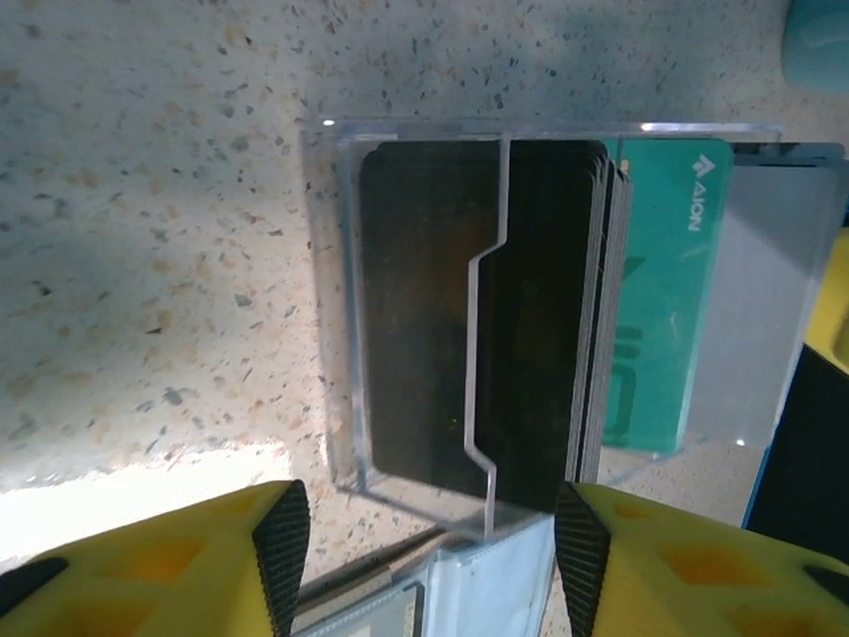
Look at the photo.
| lateral correction for the teal credit card at (679, 175) | right |
| gripper approach distance the teal credit card at (679, 175) | 6.6cm |
| wrist cam up-down from the tool axis to the teal credit card at (679, 175) | up 4.6cm |
